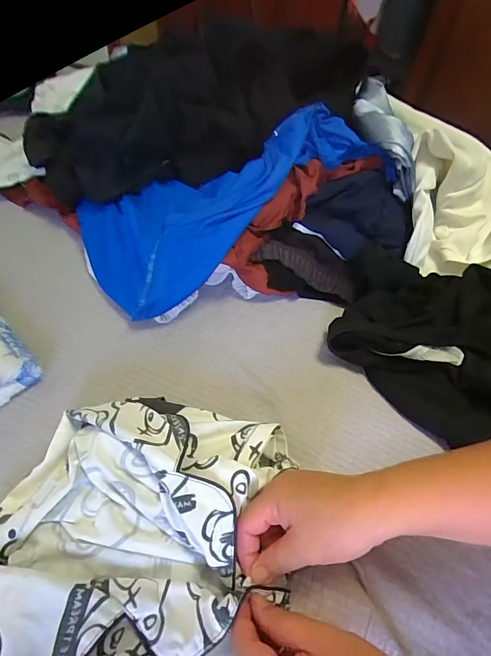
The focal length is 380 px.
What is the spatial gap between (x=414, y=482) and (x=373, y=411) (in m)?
0.174

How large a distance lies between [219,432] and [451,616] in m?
0.246

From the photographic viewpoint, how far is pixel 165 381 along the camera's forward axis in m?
0.426

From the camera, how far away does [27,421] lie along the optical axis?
38.6 centimetres

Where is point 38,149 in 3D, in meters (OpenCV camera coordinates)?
(-0.282, -0.243, 0.512)

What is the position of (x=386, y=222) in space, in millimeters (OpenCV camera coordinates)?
(200, -148, 530)

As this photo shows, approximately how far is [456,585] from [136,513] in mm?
282

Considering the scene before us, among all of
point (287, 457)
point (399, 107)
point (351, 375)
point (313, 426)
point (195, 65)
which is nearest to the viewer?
point (287, 457)

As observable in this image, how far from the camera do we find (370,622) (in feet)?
0.989

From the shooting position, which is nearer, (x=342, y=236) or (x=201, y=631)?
(x=201, y=631)

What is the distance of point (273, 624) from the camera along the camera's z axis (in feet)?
0.841

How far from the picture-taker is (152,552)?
28.7cm

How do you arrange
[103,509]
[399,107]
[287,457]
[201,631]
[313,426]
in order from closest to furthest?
[201,631] < [103,509] < [287,457] < [313,426] < [399,107]

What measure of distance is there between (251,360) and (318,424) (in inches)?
4.16

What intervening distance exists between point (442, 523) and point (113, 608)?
228mm

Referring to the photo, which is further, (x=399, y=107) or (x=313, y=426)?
(x=399, y=107)

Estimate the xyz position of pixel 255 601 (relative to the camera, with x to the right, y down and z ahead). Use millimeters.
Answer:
(7, 199, 273)

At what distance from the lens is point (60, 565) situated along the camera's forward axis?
0.284 meters

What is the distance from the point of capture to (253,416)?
406mm

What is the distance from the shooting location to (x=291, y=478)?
0.960 ft

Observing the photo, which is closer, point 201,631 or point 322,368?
point 201,631

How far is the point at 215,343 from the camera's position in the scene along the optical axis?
463 mm

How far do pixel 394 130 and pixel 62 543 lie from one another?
648mm
